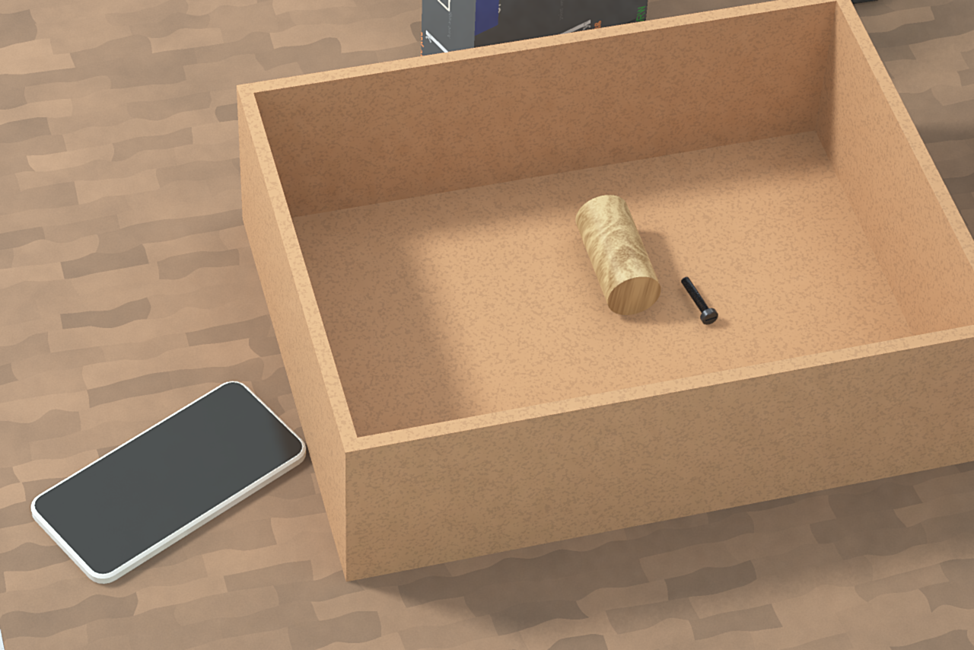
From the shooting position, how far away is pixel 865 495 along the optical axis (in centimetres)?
172.2

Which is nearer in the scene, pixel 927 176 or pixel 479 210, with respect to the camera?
pixel 927 176

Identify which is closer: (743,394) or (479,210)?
(743,394)

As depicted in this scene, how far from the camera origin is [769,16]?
183.1 centimetres

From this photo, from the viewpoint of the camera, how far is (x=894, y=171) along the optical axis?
1.79 meters

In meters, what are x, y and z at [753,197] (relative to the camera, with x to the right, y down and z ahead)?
(0.176, -0.084, 1.881)

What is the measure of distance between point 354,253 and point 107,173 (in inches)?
7.04

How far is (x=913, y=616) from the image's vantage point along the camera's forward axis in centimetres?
166.3

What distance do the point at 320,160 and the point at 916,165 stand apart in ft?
1.24

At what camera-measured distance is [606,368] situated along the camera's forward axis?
70.00 inches

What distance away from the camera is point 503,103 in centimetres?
182.7

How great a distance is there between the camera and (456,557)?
5.501ft

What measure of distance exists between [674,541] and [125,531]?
324 millimetres

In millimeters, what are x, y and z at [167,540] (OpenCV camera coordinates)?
(-188, 126, 1673)

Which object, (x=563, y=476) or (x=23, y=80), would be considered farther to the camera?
(x=23, y=80)

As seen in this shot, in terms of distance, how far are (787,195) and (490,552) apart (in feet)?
1.17

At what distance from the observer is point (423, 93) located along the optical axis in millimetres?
1801
